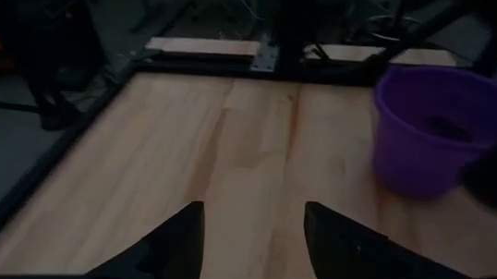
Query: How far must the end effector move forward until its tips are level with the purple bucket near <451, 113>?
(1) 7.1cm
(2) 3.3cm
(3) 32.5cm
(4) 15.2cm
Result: 3
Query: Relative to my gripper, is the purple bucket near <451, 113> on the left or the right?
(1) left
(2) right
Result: 2
